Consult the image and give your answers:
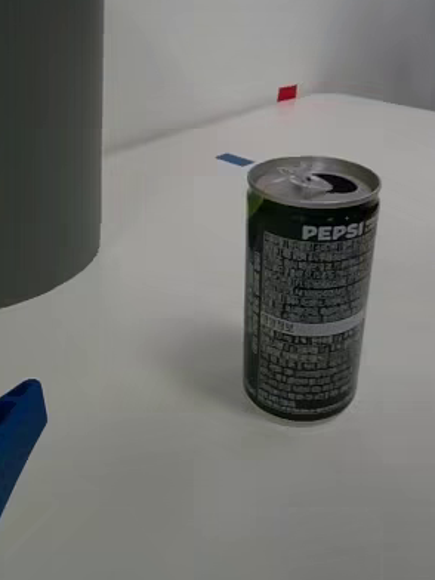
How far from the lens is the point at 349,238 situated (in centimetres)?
20.9

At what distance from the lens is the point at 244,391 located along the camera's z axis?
274mm

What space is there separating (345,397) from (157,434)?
0.081 meters

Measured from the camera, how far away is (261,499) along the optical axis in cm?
22.3

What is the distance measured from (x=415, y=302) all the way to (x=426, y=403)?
87mm

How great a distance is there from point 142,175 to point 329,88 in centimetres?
44.2

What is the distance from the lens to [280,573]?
0.652 feet

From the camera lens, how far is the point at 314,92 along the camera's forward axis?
2.651 feet

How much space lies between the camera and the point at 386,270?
0.370m

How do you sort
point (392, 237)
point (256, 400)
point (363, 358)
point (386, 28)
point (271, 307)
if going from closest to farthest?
point (271, 307) < point (256, 400) < point (363, 358) < point (392, 237) < point (386, 28)

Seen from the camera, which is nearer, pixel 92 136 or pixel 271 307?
pixel 271 307

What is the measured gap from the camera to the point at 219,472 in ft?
0.771

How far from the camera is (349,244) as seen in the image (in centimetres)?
21.0

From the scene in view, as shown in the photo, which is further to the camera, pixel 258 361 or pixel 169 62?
pixel 169 62

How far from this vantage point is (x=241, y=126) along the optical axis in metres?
0.652

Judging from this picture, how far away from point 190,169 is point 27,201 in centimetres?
24.0

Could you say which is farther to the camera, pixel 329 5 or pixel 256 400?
pixel 329 5

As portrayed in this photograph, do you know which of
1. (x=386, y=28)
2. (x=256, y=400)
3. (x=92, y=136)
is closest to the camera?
(x=256, y=400)

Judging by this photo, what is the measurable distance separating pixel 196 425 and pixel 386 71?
0.869m

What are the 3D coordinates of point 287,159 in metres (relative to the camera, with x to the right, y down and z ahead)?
(0.030, -0.056, 0.242)

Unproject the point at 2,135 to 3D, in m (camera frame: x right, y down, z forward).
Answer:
(-0.105, -0.076, 0.284)

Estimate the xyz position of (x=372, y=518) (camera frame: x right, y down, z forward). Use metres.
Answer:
(0.056, 0.082, 0.214)
